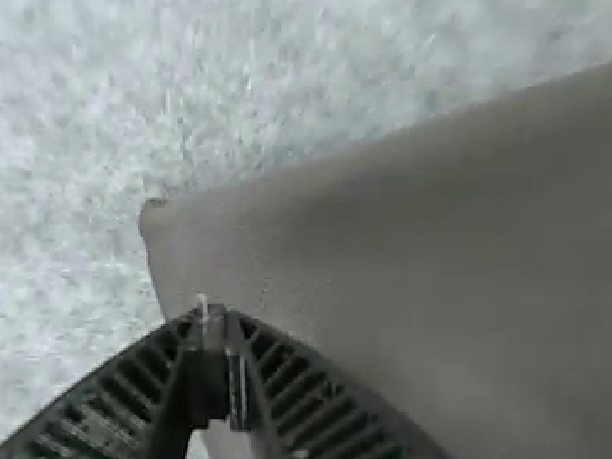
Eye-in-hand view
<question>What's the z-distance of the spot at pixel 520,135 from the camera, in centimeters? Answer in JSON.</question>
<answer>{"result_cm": 18.1}</answer>
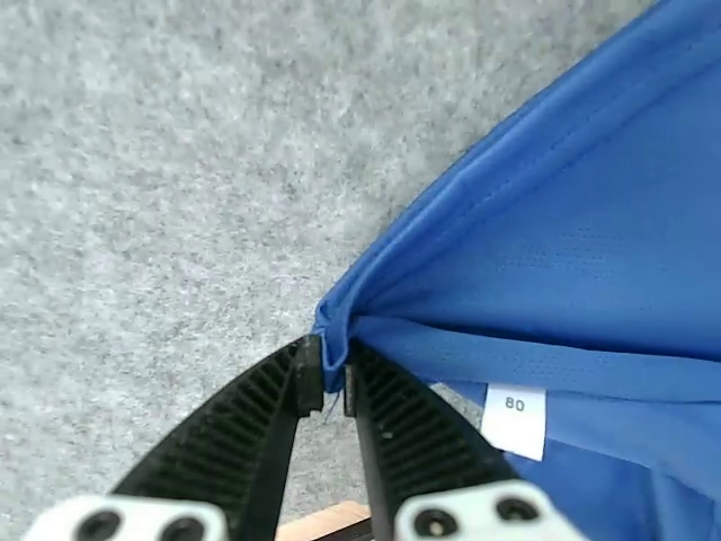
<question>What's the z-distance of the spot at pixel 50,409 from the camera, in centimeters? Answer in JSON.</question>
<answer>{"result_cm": 17.0}</answer>
